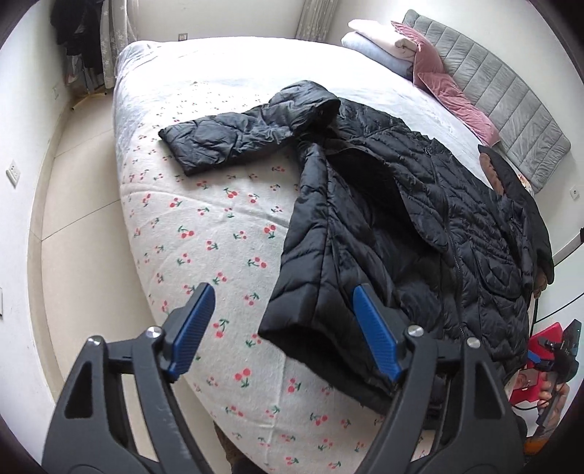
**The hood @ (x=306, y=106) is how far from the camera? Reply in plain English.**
Close to 30 centimeters.

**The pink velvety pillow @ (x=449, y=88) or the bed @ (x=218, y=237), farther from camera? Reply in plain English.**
The pink velvety pillow is more distant.

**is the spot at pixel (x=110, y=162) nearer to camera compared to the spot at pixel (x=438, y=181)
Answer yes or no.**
No

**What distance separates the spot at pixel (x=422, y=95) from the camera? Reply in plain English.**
It's about 97 centimeters away.

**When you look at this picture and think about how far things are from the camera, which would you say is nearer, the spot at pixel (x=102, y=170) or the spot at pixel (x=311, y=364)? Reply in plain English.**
The spot at pixel (x=311, y=364) is in front.

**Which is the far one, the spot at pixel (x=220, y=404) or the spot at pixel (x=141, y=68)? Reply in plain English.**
Farther: the spot at pixel (x=141, y=68)

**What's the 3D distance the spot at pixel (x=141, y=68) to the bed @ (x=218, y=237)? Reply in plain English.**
Best guess: 72 centimeters.

